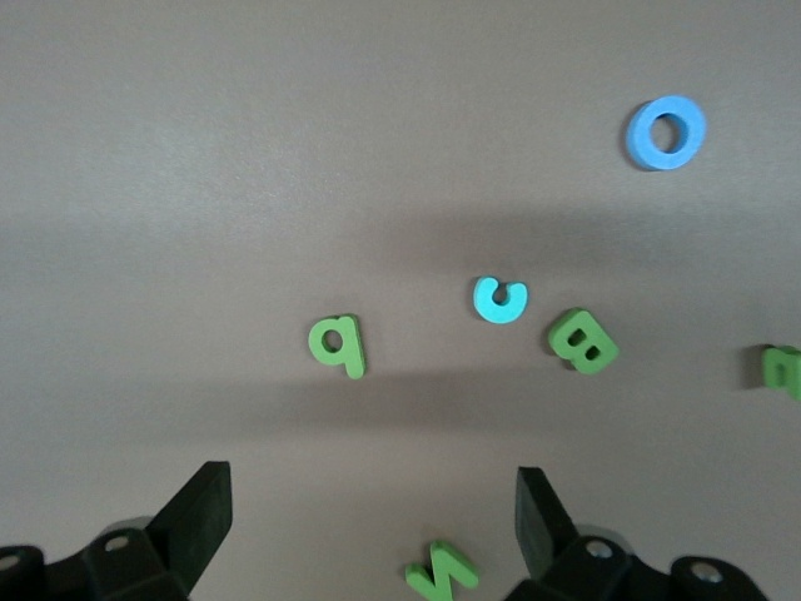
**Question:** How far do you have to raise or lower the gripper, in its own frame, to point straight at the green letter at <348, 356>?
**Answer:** It's 31 millimeters up.

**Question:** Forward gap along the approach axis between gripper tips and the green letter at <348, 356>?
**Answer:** Around 79 millimeters forward.

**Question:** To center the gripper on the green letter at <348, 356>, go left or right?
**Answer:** It's left for the green letter at <348, 356>.

